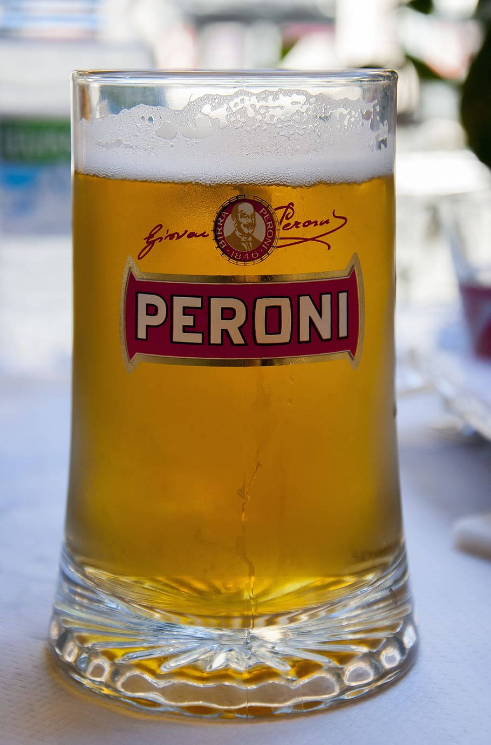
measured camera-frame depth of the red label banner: 33 cm
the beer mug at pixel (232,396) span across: 7 cm
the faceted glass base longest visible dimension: 9 cm
